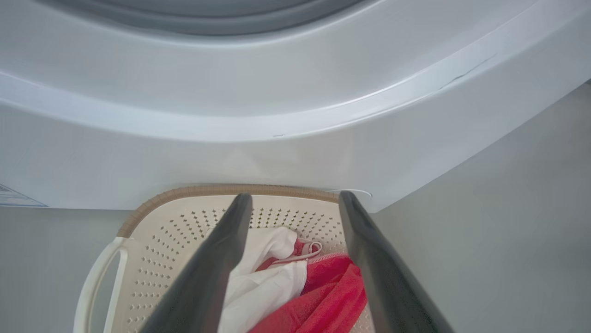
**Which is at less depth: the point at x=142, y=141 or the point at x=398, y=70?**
the point at x=398, y=70

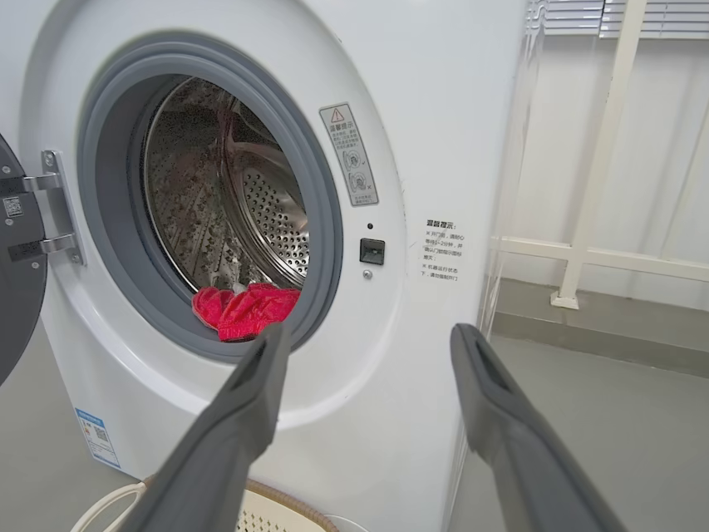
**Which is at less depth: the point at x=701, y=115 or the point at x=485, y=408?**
the point at x=485, y=408

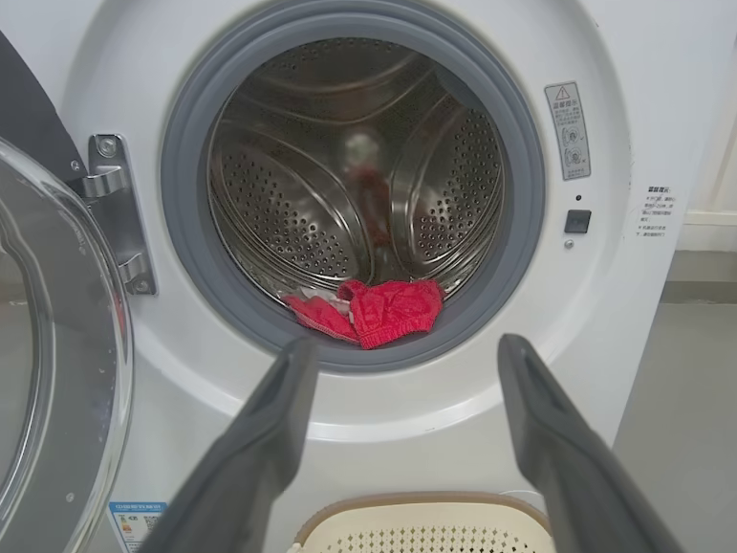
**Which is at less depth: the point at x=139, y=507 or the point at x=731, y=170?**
the point at x=139, y=507

